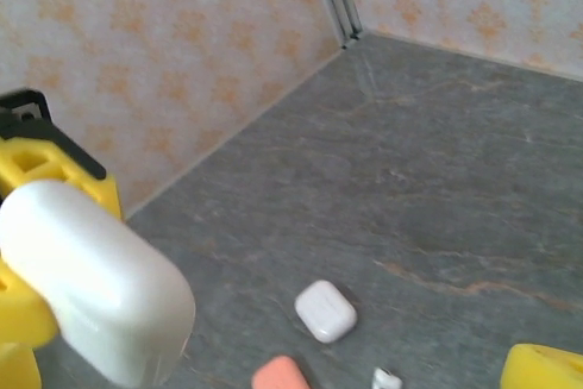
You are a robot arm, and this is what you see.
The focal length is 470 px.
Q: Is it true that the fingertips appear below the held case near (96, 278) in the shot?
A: yes
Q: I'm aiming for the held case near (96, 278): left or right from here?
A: left
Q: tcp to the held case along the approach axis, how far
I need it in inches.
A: 0.8 inches
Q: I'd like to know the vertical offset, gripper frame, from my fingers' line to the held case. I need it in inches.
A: up 0.3 inches
